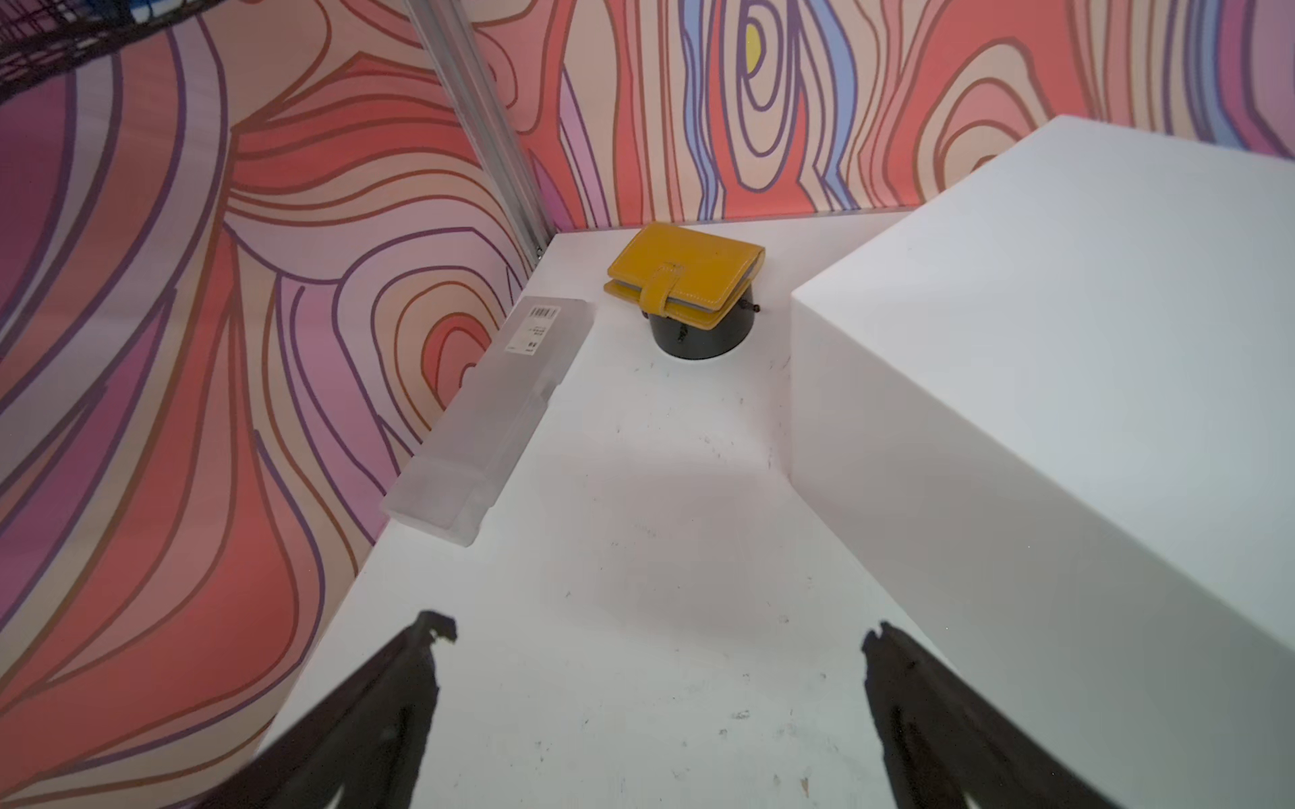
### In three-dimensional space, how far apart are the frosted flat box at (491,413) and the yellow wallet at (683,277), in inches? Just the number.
6.9

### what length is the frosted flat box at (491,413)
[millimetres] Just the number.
211

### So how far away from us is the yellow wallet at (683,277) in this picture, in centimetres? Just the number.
33.3

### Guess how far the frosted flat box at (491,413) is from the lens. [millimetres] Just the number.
351

